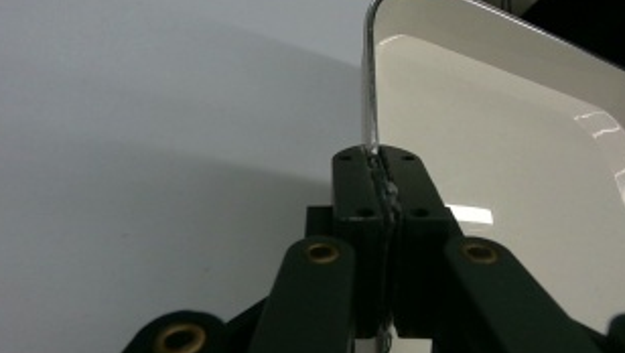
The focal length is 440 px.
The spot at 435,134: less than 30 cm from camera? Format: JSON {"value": true}
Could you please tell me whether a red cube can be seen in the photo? No, there isn't one in view.
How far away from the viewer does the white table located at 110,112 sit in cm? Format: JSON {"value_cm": 18.6}
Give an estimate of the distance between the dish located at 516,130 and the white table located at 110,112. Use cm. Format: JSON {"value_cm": 17.4}
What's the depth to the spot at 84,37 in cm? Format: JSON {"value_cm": 19.9}
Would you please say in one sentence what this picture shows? It shows a black gripper with its fingers at the rim of a glossy, off-white tray-like object, beside a plain pale surface.
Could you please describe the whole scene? A black gripper reaches up from the bottom of the picture, with its two fingers close together at the edge of a shiny, cream-coloured tray-like object with a rounded corner. To the left is a plain pale grey surface with soft shadows across it. A dark area is visible in the top right corner.
